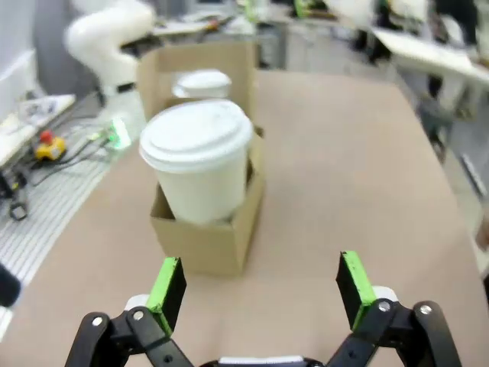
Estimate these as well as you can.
Which is further into the scene, the cardboard carrier or the white plastic lid at pixel (192, 137)?
Options: the cardboard carrier | the white plastic lid
Answer: the cardboard carrier
20 centimetres of clearance, enough for the white plastic lid at pixel (192, 137)?
Options: Yes | No
Answer: Yes
